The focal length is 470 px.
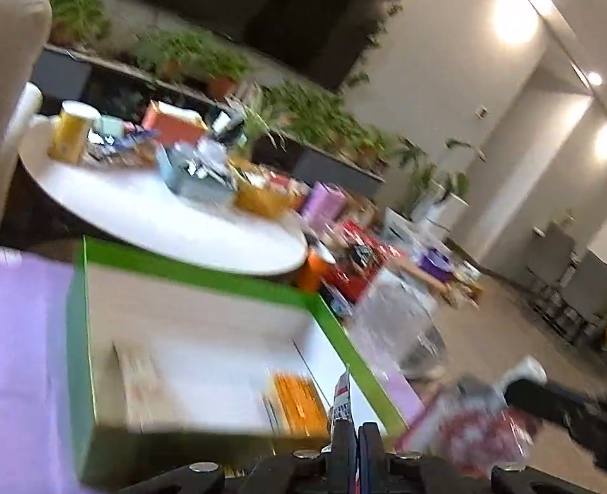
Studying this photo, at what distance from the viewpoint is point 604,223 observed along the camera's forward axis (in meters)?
4.743

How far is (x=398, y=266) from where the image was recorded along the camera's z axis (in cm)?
102.4

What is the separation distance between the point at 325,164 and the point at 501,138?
1921 mm

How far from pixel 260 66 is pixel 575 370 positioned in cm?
344.6

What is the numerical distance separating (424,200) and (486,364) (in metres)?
1.347

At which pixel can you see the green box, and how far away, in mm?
(198, 278), 464 mm

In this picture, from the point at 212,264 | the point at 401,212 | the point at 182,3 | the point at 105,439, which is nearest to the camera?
the point at 105,439

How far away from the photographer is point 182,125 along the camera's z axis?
129.6 centimetres

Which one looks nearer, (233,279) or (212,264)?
(233,279)

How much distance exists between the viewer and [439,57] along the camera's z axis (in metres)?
3.031

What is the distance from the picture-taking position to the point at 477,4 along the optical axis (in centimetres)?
288.7

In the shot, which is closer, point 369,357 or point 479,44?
point 369,357

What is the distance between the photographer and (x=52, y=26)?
1.923 m

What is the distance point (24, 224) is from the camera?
83.7 cm

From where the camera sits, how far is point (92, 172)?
3.078 feet

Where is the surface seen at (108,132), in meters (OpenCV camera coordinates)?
(-0.473, -0.289, 1.063)

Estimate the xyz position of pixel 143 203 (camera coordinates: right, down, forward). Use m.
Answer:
(-0.327, -0.095, 0.929)

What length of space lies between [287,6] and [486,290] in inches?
114.96
